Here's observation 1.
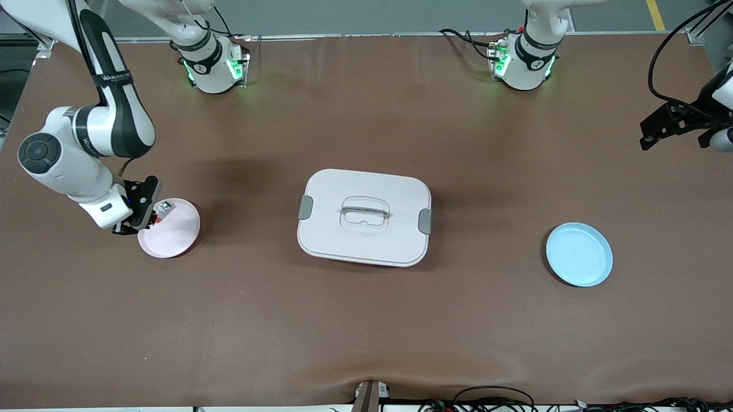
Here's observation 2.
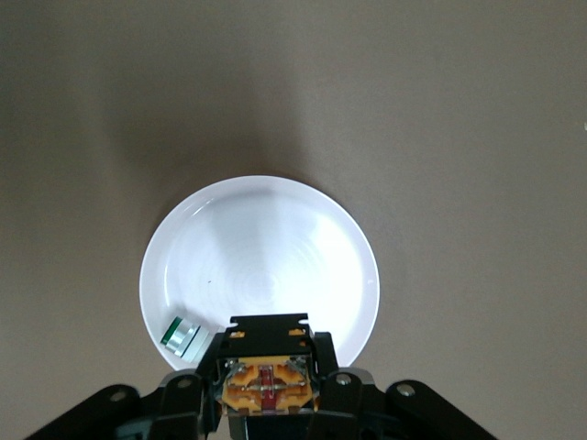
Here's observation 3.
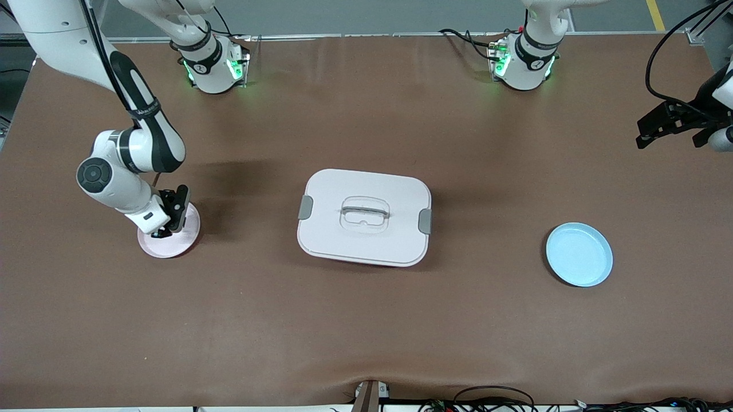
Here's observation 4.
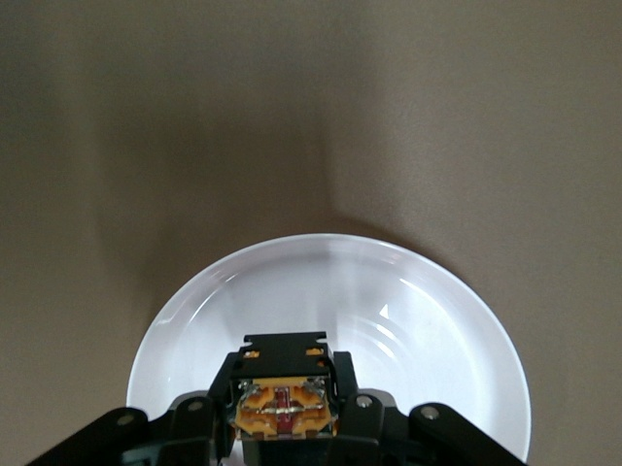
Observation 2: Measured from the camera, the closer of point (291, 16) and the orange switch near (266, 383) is the orange switch near (266, 383).
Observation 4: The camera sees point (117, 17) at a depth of 16.4 cm.
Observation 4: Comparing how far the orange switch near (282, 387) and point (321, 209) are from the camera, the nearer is the orange switch near (282, 387).
